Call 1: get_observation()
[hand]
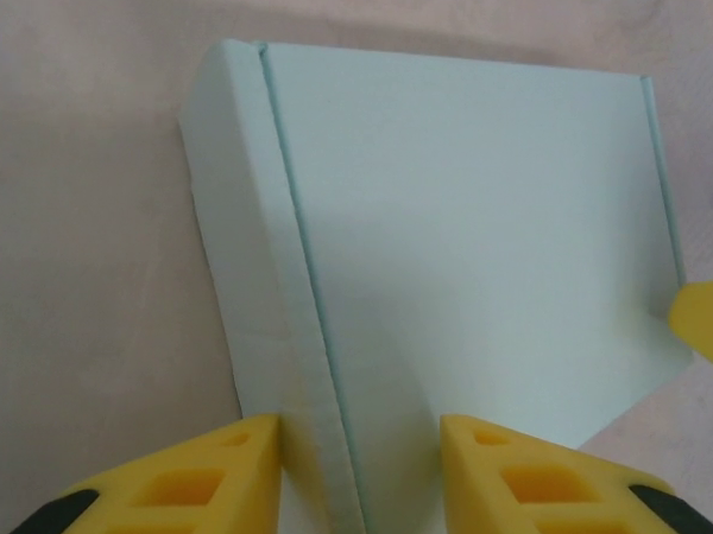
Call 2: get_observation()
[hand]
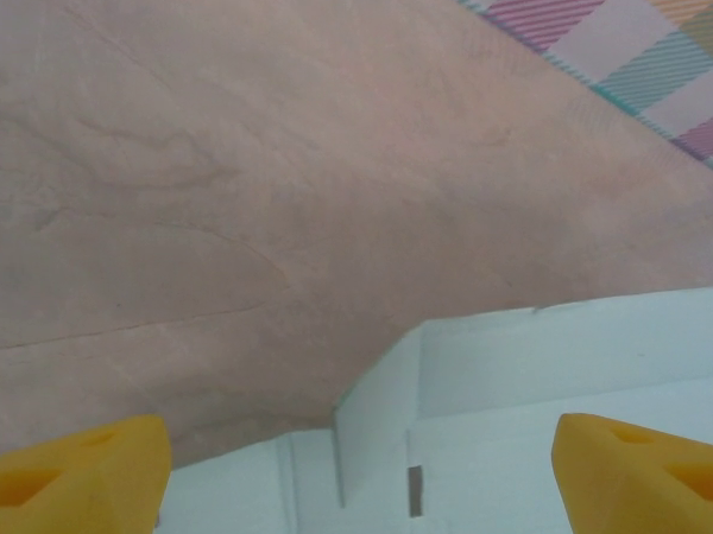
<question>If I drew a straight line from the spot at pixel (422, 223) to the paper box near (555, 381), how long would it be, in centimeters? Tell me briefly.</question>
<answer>Straight line: 14.2 centimeters.</answer>
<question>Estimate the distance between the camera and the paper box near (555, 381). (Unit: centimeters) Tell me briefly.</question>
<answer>16.5 centimeters or so.</answer>
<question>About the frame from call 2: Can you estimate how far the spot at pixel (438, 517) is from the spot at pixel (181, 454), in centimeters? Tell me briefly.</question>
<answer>Close to 10.0 centimeters.</answer>
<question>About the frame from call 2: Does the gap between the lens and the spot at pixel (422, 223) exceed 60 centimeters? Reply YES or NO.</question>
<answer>NO.</answer>
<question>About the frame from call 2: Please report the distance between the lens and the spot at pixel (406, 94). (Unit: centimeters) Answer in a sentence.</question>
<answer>That's 31.9 centimeters.</answer>
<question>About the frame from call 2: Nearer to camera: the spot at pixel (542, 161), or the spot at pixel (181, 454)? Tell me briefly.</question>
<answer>The spot at pixel (181, 454), I think.</answer>
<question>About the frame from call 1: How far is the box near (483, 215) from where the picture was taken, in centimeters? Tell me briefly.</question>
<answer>10.8 centimeters, roughly.</answer>
